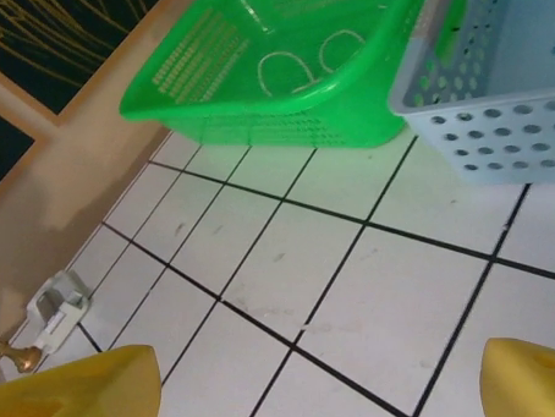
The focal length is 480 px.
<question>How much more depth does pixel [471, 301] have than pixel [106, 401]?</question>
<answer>About 18.8 cm.</answer>
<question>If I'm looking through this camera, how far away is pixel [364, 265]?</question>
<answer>About 32.7 cm.</answer>
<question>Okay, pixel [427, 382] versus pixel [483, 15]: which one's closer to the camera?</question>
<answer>Pixel [427, 382].</answer>
